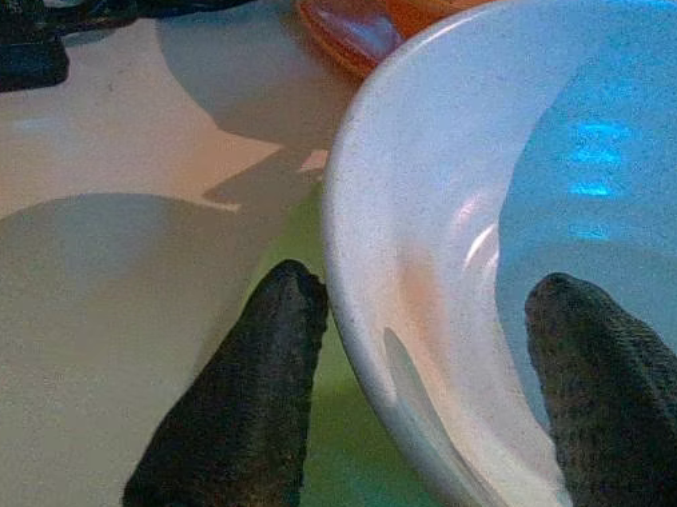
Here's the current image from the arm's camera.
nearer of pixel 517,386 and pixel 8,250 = pixel 517,386
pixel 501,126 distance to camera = 15.5 centimetres
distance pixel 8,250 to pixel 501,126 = 15.8 centimetres
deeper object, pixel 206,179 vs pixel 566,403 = pixel 206,179
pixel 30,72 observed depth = 23.2 centimetres
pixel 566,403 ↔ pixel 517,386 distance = 5.4 centimetres
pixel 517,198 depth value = 16.2 centimetres
